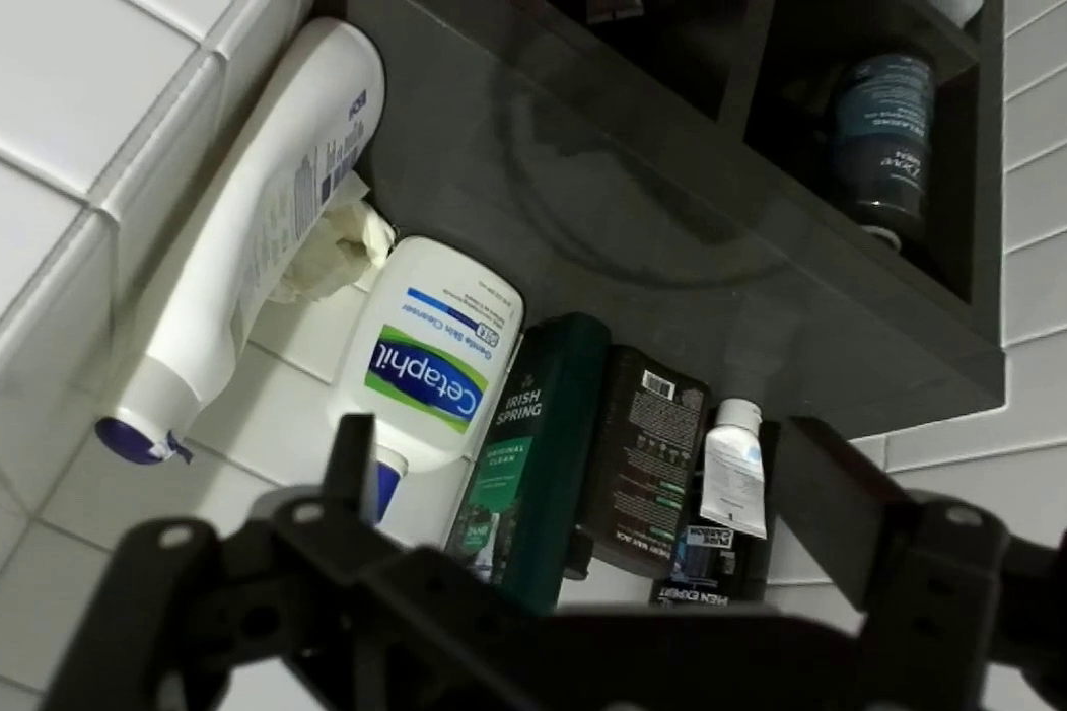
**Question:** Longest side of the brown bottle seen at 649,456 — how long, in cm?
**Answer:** approx. 13.7 cm

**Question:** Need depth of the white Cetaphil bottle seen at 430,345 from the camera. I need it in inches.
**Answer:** approx. 17.5 in

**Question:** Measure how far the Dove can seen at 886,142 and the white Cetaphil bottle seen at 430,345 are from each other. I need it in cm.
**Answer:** approx. 35.4 cm

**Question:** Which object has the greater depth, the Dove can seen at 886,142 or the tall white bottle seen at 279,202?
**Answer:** the Dove can

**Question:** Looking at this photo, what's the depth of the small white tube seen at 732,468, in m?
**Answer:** approx. 0.494 m

